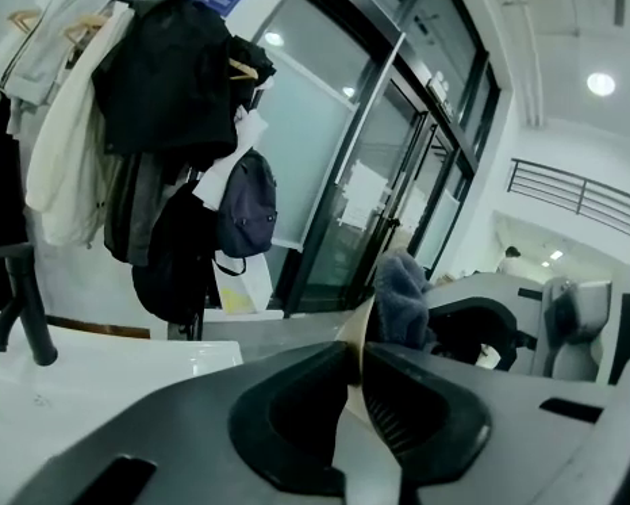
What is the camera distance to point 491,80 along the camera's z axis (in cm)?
212.8

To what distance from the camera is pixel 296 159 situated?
1385mm

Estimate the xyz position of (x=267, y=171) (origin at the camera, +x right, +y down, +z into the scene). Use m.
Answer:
(-0.188, -0.305, 0.746)

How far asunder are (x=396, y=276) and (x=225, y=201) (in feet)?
2.149

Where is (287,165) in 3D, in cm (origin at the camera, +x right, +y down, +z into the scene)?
(-20.6, -60.4, 137.5)

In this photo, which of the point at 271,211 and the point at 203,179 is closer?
the point at 203,179

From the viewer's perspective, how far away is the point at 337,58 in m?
1.192

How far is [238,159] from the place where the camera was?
632 millimetres

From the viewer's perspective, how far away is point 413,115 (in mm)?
1683

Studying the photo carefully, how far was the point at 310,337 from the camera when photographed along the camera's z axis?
1.680 metres

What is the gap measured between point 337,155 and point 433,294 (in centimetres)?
158.2

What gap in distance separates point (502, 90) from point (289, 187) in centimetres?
447.9

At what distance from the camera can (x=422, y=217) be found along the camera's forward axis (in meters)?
2.368

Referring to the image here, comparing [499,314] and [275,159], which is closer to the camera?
[499,314]

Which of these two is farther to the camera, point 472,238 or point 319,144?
point 472,238

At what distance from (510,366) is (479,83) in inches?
153.87

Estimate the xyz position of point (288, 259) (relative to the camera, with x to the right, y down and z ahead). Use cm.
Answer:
(-22.8, 5.8, 176.9)

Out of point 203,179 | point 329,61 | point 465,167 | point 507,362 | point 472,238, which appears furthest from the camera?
point 472,238

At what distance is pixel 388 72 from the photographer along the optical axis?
1.270 meters

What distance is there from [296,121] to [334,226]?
35.01 inches

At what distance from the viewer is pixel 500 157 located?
8.135ft

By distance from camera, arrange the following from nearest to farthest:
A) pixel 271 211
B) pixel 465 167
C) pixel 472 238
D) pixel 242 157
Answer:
pixel 242 157 → pixel 271 211 → pixel 465 167 → pixel 472 238

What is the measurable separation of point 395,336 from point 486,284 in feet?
0.246
